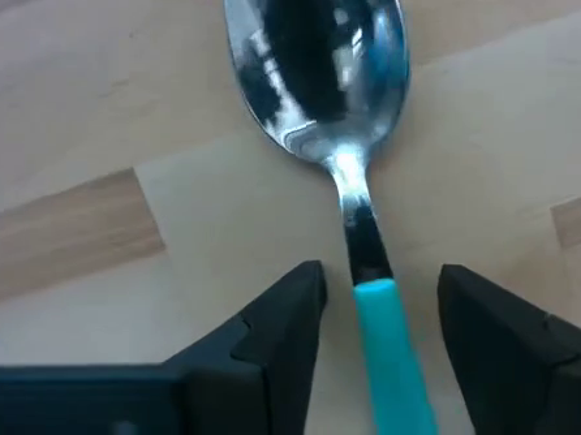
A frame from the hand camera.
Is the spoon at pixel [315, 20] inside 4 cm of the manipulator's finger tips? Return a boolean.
False
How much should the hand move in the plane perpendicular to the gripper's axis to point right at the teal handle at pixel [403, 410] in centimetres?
Right 0.3 cm / down 1.7 cm
